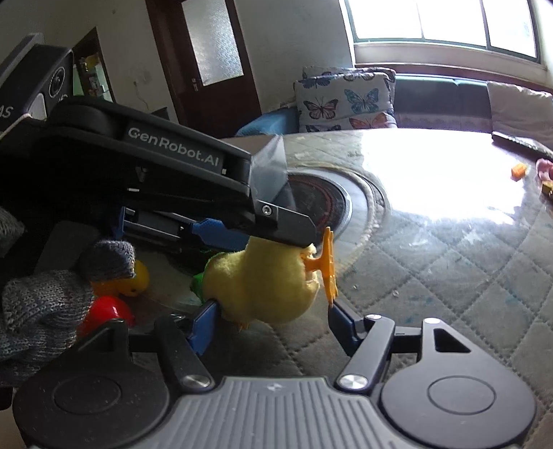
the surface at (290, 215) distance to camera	14.3 cm
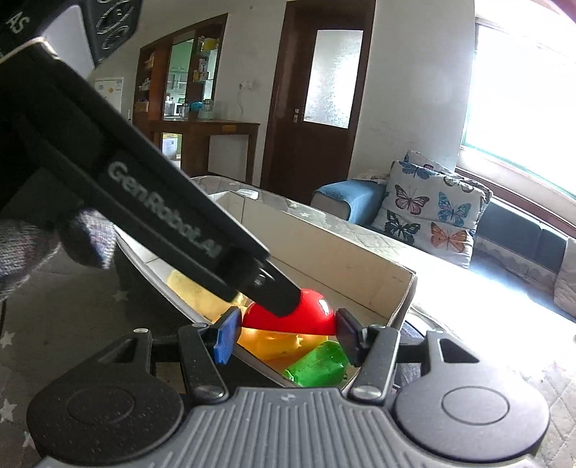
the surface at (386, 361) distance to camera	7.0 cm
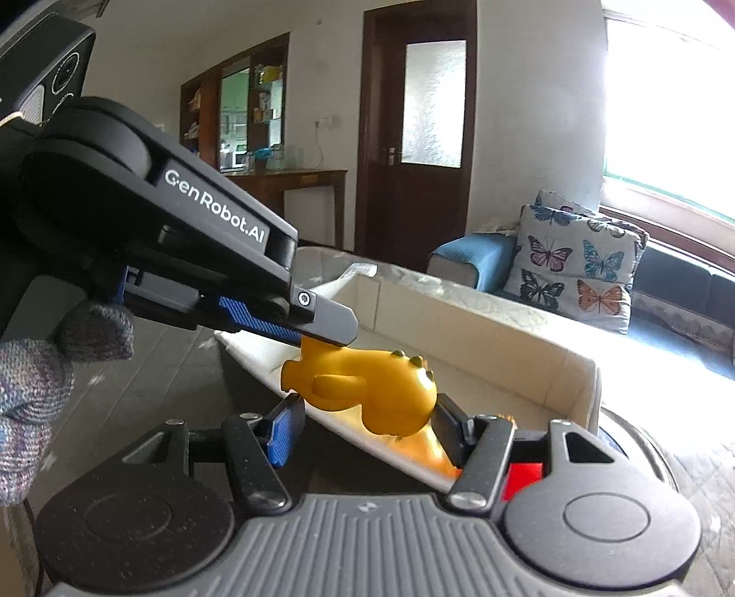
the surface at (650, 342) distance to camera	108.5 cm
